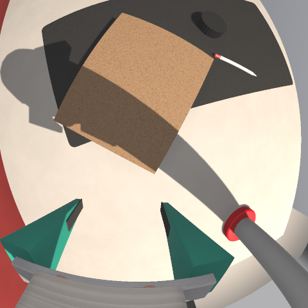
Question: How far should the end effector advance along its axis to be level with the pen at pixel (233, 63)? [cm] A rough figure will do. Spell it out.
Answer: Fourteen centimetres.

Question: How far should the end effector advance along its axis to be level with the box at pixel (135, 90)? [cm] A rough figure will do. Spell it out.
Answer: Ten centimetres.

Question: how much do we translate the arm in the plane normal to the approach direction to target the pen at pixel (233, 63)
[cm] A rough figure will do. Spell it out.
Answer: Right: twenty-one centimetres; up: twenty centimetres.

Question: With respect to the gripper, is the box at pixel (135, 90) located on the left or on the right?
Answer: Right.

